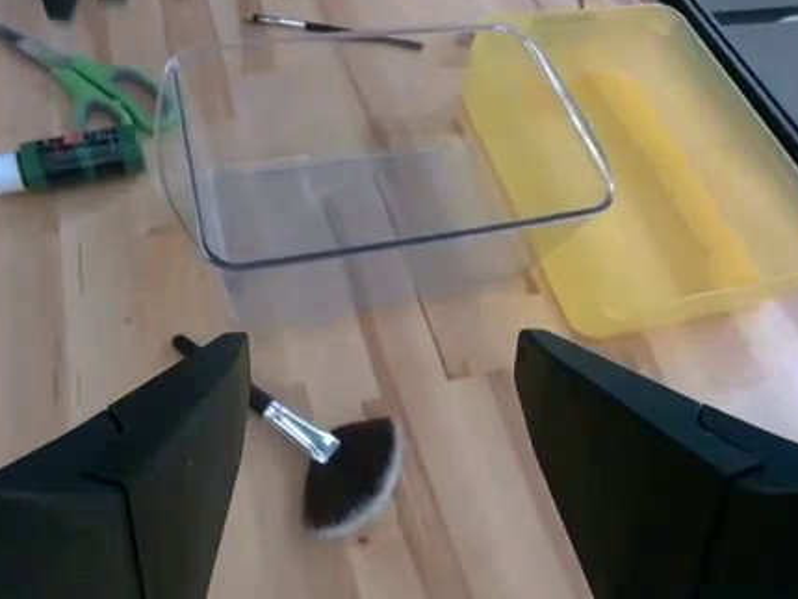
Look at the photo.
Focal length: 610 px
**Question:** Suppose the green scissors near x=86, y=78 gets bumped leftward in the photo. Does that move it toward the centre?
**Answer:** No.

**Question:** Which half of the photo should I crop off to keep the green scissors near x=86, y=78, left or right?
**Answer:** Right.

